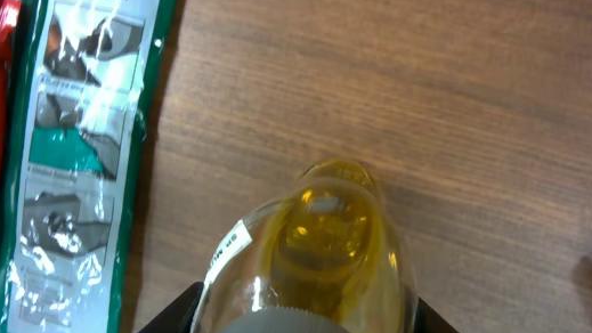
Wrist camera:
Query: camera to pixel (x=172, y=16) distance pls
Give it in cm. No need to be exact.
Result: ~20 cm
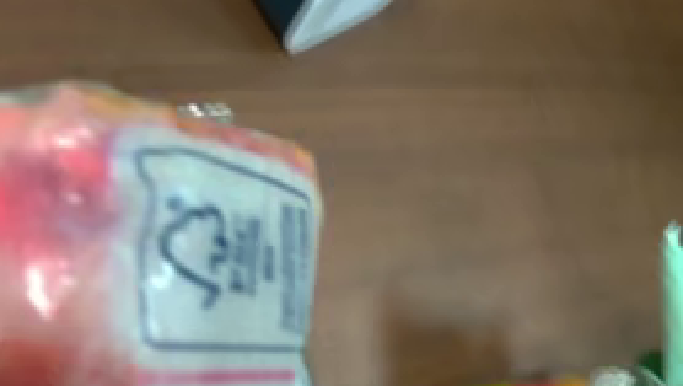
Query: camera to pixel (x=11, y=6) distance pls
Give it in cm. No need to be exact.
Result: ~33 cm
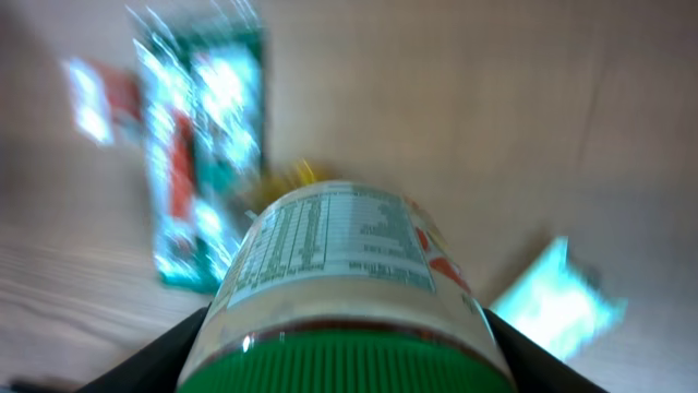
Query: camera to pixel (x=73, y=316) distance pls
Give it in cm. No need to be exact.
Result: ~47 cm
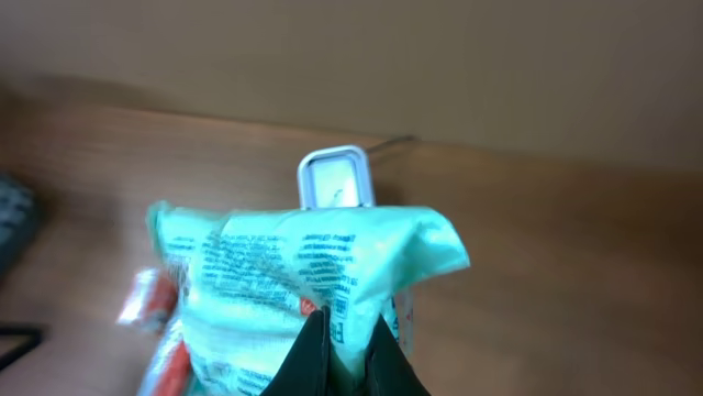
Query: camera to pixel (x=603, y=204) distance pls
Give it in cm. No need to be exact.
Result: ~47 cm
